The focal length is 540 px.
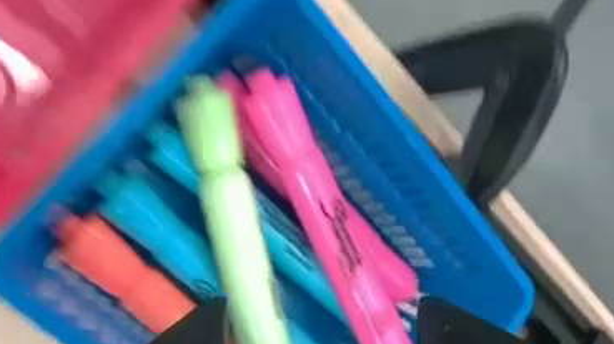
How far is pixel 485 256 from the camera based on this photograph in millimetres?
200

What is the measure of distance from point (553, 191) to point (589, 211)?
180mm

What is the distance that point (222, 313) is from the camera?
0.094 metres

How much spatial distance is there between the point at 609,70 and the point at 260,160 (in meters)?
1.775

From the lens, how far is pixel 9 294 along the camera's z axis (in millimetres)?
120

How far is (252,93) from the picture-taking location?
0.174 m

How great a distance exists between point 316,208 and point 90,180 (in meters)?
0.075

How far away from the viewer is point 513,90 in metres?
0.231

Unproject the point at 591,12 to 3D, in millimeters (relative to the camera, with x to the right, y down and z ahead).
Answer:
(805, -450, 1634)

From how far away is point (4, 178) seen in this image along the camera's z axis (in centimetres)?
12.7

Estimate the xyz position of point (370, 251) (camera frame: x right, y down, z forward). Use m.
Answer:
(0.024, 0.031, 0.206)

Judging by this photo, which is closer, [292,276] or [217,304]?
[217,304]

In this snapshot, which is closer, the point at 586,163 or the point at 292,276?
the point at 292,276

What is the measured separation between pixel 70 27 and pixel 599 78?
1764 millimetres

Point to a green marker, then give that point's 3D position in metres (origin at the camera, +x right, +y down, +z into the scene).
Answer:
(235, 268), at (-0.023, 0.031, 0.171)

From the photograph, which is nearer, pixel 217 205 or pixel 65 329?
pixel 65 329

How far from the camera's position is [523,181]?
152.1 cm

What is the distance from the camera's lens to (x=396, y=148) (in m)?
0.181

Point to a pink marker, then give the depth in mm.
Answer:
[318, 236], 186 mm
